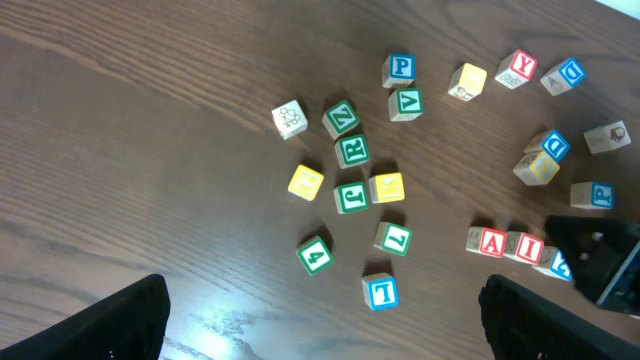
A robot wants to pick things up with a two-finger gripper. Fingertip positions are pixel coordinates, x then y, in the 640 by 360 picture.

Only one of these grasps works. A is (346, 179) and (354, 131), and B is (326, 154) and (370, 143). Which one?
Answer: B

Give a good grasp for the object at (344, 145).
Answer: [[328, 159], [371, 149]]

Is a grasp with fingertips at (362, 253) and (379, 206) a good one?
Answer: No

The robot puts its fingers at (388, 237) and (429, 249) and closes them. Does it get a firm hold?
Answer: No

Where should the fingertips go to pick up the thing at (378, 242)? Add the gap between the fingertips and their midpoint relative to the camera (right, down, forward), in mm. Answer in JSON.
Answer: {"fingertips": [[385, 259], [393, 215]], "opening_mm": 52, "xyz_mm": [78, 67, 378]}

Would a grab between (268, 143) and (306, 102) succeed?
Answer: Yes

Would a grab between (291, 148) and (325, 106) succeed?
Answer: No

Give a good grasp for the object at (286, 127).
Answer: [[268, 132], [309, 114]]

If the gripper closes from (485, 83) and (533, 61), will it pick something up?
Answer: Yes

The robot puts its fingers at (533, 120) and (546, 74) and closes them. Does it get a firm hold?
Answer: No

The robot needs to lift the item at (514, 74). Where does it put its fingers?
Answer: [[488, 67], [523, 93]]

